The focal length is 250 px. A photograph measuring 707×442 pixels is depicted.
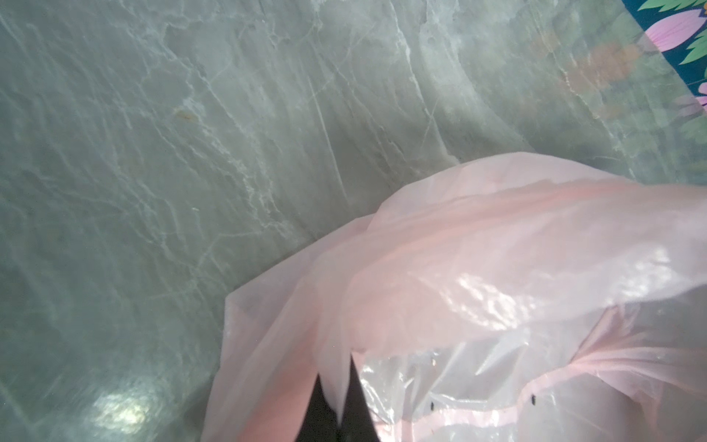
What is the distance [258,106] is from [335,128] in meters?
0.040

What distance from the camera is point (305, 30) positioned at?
135mm

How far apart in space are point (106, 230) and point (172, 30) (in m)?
0.089

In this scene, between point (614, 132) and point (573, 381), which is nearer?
point (573, 381)

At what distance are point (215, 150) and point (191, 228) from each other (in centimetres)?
3.5

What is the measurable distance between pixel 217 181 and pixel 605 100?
1.107 feet

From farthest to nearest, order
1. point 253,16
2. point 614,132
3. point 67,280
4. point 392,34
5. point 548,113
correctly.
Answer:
point 614,132
point 548,113
point 392,34
point 253,16
point 67,280

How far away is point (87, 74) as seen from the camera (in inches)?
4.00

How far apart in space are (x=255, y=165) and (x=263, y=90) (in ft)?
0.121

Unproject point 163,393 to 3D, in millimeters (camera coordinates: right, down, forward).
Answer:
(-71, 64, 99)

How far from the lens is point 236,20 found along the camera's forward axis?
0.406ft

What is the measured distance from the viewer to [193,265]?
0.351ft

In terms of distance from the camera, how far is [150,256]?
10.2cm

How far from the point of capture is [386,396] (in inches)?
5.14

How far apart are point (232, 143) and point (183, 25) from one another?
0.184 ft

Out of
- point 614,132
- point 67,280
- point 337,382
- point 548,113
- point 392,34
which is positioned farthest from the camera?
point 614,132

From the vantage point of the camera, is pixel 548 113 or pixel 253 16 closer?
pixel 253 16

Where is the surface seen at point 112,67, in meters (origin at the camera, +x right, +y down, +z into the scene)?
(-0.097, -0.062, 0.105)

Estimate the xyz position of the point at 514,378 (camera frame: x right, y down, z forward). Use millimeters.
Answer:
(111, 92, 157)

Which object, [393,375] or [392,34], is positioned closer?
[393,375]

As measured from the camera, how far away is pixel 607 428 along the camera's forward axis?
0.182m

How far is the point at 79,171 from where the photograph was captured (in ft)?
0.320

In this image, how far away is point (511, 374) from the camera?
0.156 meters
